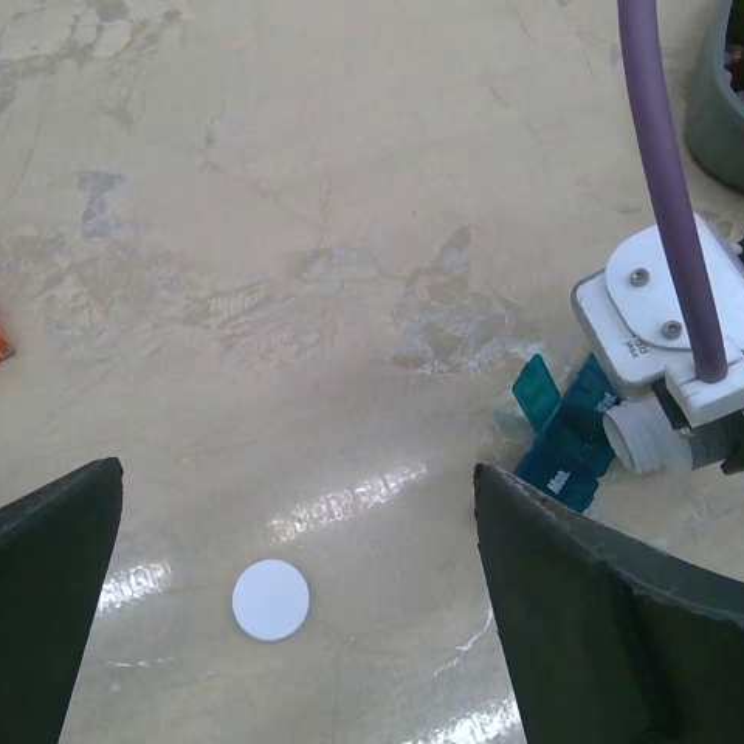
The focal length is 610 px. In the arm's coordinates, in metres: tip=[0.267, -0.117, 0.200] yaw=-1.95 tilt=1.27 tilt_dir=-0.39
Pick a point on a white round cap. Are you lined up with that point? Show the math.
White round cap: pixel (273, 589)
Where the gripper would land if lowered vertically: (294, 569)
Gap right in the image ≈ -0.010 m
Gap up in the image ≈ -0.010 m
Image right, in the arm's axes = (cos(yaw), sin(yaw)) = (cos(-1.95), sin(-1.95)) = (-0.370, -0.929)
Image up, in the arm's axes = (-sin(yaw), cos(yaw)) = (0.929, -0.370)
Move = gap right × image right + gap up × image up = -0.010 × (-0.370, -0.929) + (-0.010) × (0.929, -0.370) = (-0.006, 0.013) m
Goal = tip + move = (0.267, -0.117) + (-0.006, 0.013) = (0.261, -0.104) m
Length of the move = √((-0.006)² + 0.013²) = 0.014 m
Lined up (within 0.02 m)? 0.014 < 0.02, so yes
